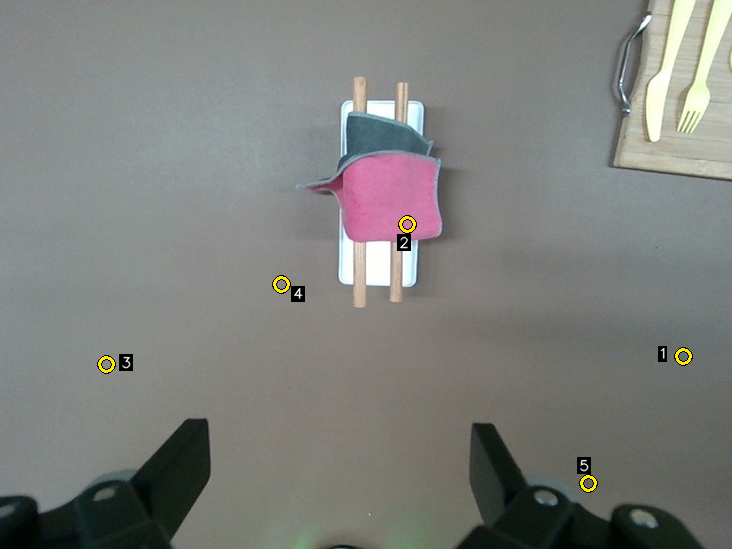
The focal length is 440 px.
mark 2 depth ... 49.0 centimeters
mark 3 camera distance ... 66.9 centimeters
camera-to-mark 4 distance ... 62.7 centimeters
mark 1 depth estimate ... 60.2 centimeters
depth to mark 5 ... 64.6 centimeters
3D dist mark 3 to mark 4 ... 30.5 centimeters
